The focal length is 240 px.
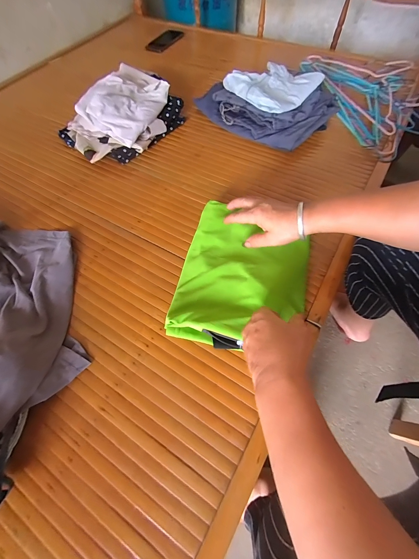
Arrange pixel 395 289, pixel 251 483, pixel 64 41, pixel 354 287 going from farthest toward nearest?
1. pixel 64 41
2. pixel 354 287
3. pixel 395 289
4. pixel 251 483

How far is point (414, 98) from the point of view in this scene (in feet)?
2.055

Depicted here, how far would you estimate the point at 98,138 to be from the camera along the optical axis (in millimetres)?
563

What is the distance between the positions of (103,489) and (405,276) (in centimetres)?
49.6

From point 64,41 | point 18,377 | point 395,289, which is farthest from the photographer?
point 64,41

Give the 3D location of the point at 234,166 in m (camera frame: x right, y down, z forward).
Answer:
(0.056, -0.258, 0.550)

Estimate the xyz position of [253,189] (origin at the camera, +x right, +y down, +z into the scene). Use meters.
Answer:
(0.095, -0.192, 0.516)

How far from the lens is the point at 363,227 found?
0.314 m

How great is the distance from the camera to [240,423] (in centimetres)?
32.4

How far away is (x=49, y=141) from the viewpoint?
0.631 m

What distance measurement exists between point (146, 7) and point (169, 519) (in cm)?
165.0

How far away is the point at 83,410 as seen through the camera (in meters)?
0.338

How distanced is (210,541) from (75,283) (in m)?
0.410

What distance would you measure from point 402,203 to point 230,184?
0.323 m

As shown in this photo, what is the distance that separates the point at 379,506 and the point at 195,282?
0.307m

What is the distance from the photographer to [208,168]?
0.554 metres

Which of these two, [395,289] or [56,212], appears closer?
[395,289]

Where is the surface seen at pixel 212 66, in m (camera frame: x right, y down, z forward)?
(0.009, -0.706, 0.797)

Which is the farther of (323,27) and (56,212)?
(323,27)

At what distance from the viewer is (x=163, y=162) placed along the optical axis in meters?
0.574

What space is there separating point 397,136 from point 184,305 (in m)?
0.664

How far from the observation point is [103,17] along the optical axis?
3.240 feet

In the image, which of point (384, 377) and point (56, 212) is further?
point (384, 377)
